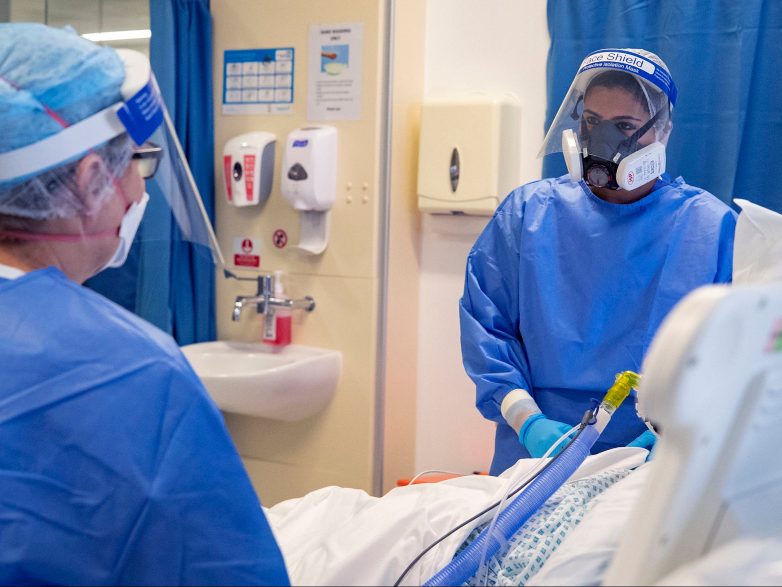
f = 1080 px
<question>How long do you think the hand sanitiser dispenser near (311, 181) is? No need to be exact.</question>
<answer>0.3 m.</answer>
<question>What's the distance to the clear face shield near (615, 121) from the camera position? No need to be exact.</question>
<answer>1.9 m.</answer>
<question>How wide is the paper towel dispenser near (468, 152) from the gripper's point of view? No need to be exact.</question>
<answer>0.3 m.</answer>
